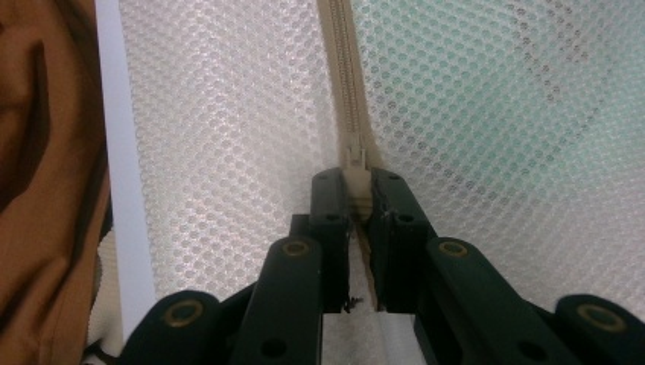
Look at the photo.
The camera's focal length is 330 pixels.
Q1. Find how much deeper the point at (251, 34) is than the point at (428, 301) in this image. Give it in centimeters.
A1. 6.0

Q2. How far does the zipper lie from the point of view of this shot? Give it in centimeters.
A2. 10.7

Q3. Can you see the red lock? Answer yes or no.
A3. no

